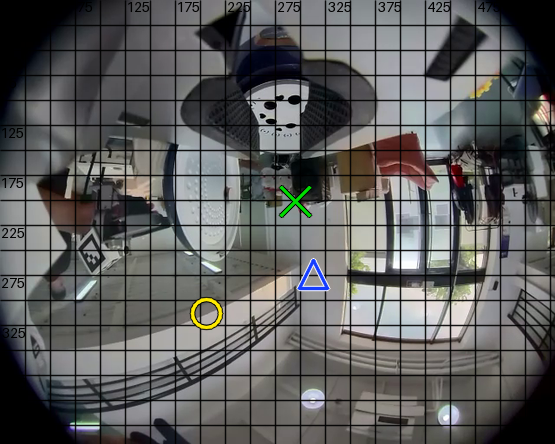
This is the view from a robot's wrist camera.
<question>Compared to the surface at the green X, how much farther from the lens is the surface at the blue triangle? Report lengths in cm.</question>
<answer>From the viewpoint, the surface at the blue triangle is farther than the surface at the green X by approximately 76 cm.</answer>
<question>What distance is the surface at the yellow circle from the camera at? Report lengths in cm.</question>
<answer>As far as I can tell, the surface at the yellow circle is 154 cm from the camera.</answer>
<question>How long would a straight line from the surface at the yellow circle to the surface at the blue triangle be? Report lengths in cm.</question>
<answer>A straight line from the surface at the yellow circle to the surface at the blue triangle would be 267 cm long.</answer>
